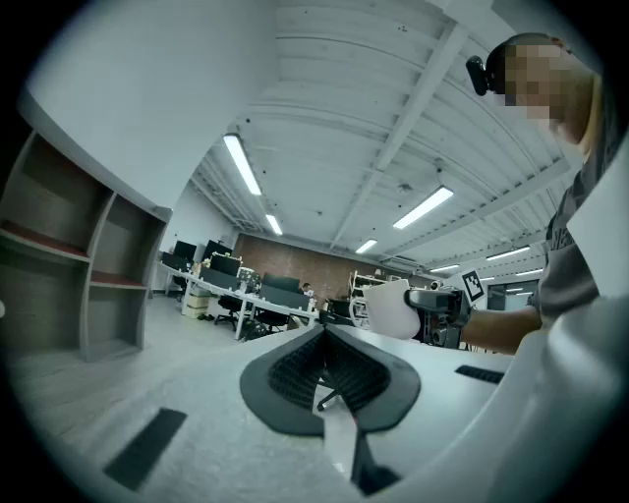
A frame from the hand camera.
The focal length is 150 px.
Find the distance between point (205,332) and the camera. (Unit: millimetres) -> 1949 mm
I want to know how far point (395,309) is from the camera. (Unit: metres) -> 0.203 m
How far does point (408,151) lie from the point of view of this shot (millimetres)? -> 1447 mm
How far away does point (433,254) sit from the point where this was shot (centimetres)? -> 418.9 cm
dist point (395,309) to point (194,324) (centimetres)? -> 316.4 cm
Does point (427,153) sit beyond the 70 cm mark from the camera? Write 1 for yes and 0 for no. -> 1
